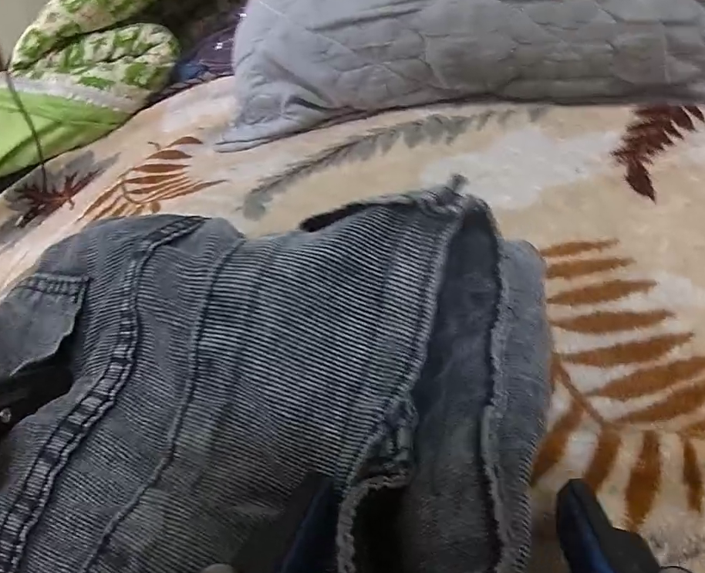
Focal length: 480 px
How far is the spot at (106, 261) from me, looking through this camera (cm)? 17.4 centimeters
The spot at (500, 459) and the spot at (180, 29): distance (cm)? 69.2 centimeters
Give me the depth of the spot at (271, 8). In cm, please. 35.5 centimeters
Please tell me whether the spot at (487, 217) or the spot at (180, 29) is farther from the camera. the spot at (180, 29)
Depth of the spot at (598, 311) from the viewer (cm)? 17.0 centimeters
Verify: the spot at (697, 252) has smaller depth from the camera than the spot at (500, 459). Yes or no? no
